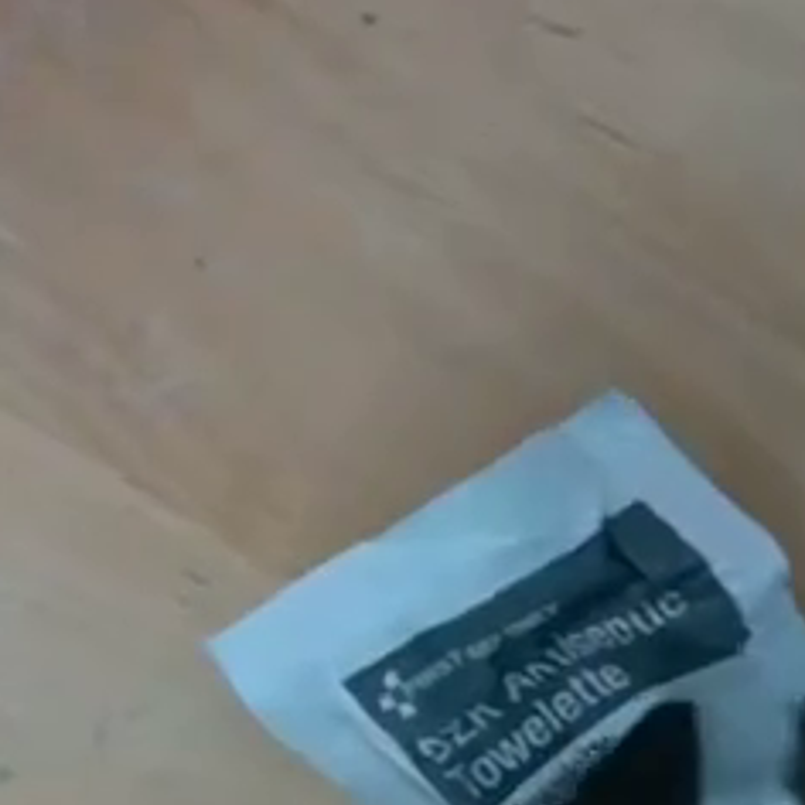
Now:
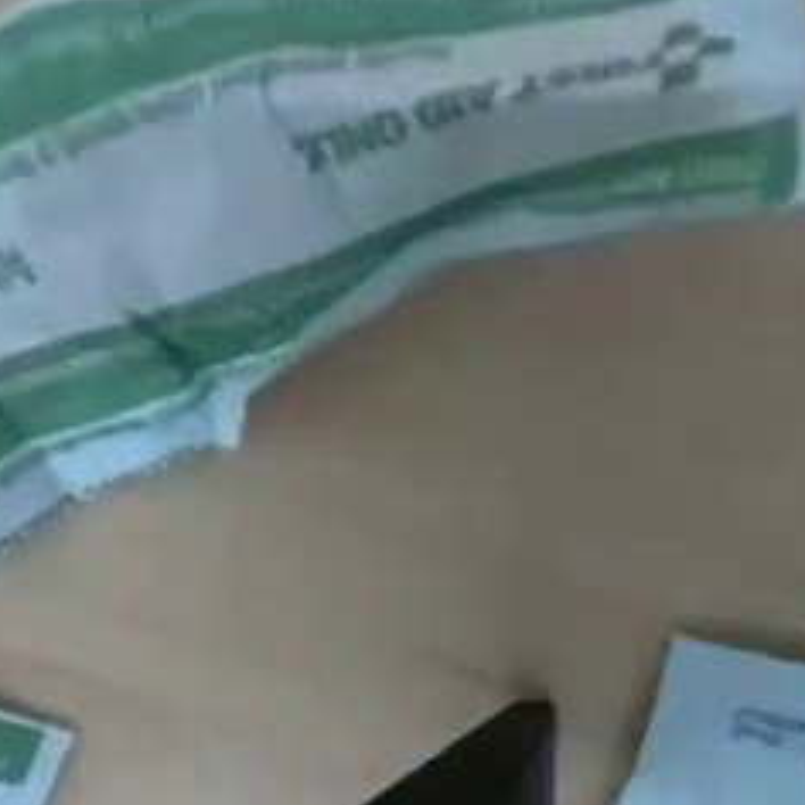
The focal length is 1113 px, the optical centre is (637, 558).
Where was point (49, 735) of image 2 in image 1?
out of view
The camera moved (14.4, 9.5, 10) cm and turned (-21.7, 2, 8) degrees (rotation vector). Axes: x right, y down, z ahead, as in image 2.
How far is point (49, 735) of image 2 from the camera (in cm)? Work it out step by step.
In image 1: out of view, so can't triangulate
Depth ≈ 11.5 cm
